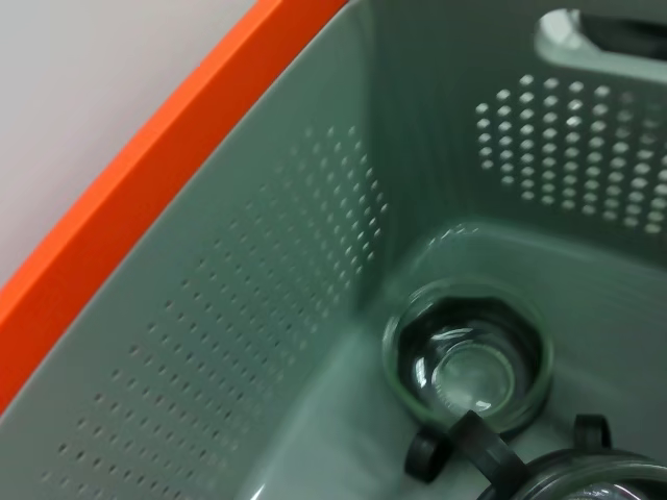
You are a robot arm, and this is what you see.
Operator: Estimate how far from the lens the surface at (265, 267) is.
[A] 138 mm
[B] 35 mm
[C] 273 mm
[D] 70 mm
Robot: C
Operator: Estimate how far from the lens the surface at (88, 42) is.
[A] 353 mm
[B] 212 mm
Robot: B
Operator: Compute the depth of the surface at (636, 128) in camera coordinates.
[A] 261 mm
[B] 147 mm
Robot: A
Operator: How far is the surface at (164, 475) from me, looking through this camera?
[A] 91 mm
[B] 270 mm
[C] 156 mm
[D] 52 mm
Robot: B
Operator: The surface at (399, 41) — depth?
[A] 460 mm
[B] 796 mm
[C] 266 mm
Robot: C
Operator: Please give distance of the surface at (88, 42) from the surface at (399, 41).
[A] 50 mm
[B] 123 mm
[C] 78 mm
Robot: B
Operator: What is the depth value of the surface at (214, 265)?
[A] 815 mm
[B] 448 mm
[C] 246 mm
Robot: C
